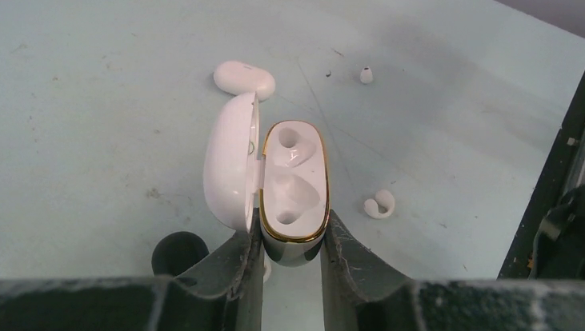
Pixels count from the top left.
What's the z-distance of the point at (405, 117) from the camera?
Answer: approx. 38.0 cm
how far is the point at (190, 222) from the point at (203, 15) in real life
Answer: approx. 30.8 cm
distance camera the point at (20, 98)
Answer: approx. 34.7 cm
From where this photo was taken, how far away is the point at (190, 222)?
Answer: approx. 28.2 cm
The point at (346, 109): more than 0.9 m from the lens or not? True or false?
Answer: false
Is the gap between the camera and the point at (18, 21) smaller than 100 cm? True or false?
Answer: true
